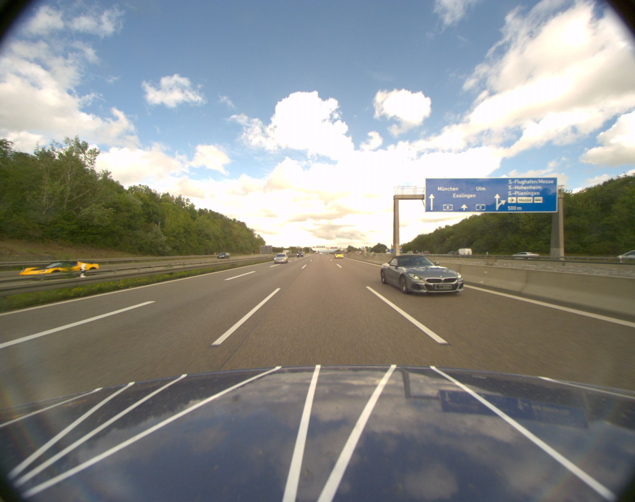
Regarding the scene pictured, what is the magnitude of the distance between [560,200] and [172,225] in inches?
2447

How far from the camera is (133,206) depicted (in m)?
37.9

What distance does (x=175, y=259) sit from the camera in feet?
136

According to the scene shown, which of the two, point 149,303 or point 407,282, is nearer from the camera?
point 149,303

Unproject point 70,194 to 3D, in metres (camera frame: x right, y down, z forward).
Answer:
(-28.45, -6.76, 25.58)

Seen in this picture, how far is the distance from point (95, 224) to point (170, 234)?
18.7 m

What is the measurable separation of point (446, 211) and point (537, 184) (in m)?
10.7

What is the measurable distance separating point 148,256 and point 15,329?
39942 millimetres

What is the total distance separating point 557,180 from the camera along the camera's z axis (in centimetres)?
2535

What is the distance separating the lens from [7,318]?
6.58 metres

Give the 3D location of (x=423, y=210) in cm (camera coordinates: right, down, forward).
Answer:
(1204, -492, 2564)

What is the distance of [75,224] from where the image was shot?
27.8m

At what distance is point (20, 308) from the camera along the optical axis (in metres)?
7.10

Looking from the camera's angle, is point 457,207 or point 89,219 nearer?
point 457,207

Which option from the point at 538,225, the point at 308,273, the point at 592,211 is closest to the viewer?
the point at 308,273

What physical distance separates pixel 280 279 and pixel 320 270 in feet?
21.9

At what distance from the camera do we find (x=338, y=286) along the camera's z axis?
417 inches

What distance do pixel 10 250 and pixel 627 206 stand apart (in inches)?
3310

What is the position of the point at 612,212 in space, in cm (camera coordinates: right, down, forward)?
(5183, -727, 3936)

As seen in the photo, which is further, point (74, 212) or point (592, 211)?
point (592, 211)

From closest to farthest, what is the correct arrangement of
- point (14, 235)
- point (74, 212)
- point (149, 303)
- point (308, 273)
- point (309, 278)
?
point (149, 303)
point (309, 278)
point (308, 273)
point (14, 235)
point (74, 212)

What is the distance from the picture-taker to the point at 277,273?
1754 centimetres

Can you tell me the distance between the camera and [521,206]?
2555 cm
